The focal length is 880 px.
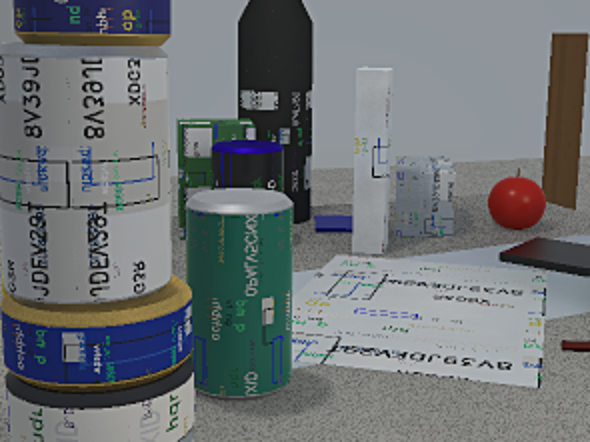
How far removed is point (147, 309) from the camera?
0.384 m

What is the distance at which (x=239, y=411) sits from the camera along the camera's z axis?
53.0 centimetres

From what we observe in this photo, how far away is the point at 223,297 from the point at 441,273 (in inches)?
14.05

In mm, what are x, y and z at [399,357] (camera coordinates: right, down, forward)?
(73, 95, 616)

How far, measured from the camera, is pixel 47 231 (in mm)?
368

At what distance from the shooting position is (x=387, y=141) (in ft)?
2.882

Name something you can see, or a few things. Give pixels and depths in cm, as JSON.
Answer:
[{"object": "can", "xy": [241, 291], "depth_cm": 52.4}, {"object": "tile", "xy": [555, 257], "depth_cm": 86.3}]

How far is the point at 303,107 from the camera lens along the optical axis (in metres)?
1.020

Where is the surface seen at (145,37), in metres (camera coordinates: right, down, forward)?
(-0.062, -0.077, 0.371)

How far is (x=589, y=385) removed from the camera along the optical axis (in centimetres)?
56.9

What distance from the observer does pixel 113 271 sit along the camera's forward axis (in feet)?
1.231

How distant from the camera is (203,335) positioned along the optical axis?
1.762ft
